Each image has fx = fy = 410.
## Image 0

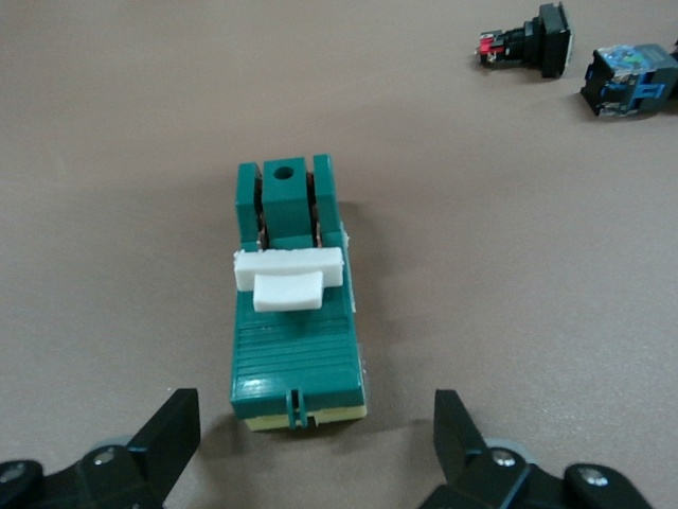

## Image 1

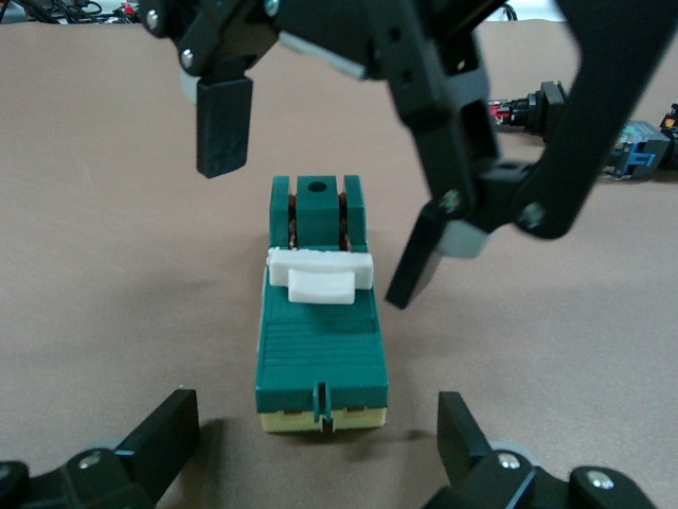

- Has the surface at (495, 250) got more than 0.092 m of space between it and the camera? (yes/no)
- yes
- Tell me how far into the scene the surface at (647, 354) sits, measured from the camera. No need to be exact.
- about 0.18 m
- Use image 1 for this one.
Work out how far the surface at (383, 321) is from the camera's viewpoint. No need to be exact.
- about 0.19 m
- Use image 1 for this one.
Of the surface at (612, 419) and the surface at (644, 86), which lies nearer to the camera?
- the surface at (644, 86)
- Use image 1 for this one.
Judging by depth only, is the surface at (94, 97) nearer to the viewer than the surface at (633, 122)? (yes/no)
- no
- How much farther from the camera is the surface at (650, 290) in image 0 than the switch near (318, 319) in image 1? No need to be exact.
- 0.03 m
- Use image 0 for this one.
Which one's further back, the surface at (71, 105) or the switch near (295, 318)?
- the surface at (71, 105)
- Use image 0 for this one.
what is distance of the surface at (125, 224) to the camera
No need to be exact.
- about 0.23 m
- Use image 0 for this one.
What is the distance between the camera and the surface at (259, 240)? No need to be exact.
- about 0.17 m
